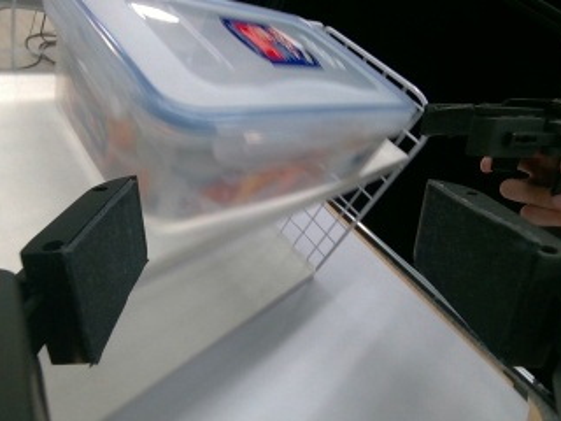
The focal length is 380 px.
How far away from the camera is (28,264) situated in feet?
0.221

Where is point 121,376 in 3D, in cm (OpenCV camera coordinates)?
(-12.8, 13.3, 29.7)

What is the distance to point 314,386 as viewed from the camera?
0.388m

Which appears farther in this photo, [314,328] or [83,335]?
[314,328]

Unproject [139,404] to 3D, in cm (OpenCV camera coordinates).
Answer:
(-11.6, 15.9, 30.3)

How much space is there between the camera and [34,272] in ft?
0.223

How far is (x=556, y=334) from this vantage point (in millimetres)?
77

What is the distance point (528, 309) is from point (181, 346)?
311 millimetres

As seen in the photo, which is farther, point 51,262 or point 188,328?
point 188,328

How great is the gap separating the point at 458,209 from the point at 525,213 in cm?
23.6

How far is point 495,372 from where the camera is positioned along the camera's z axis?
53.3 cm

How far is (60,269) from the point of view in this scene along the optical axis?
0.068 m

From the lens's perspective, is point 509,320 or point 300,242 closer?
point 509,320

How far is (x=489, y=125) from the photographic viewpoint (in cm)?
22.5

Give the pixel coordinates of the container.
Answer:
[235, 97]

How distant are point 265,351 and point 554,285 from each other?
0.347 meters

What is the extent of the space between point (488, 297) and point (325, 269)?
17.26 inches

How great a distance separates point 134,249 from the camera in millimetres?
100
